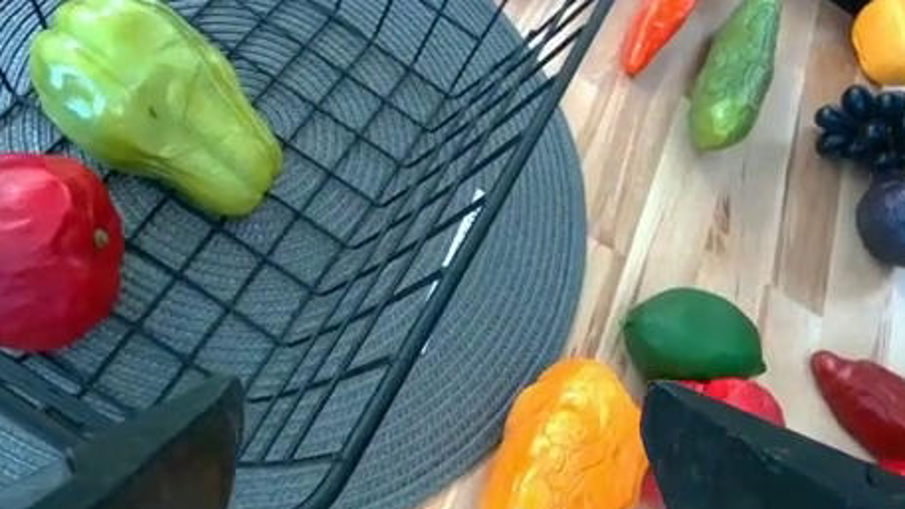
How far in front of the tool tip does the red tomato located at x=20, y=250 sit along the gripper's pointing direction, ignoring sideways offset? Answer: Around 9.6 cm to go.
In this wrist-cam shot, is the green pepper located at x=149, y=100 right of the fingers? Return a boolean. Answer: False
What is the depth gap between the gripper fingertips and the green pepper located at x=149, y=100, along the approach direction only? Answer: Still 15.2 cm.
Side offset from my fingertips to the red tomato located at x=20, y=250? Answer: Looks like 12.9 cm left.
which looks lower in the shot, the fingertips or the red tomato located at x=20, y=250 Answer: In the shot, the fingertips appear lower than the red tomato located at x=20, y=250.
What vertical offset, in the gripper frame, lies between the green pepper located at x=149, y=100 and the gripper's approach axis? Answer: A correction of 4.4 cm up.
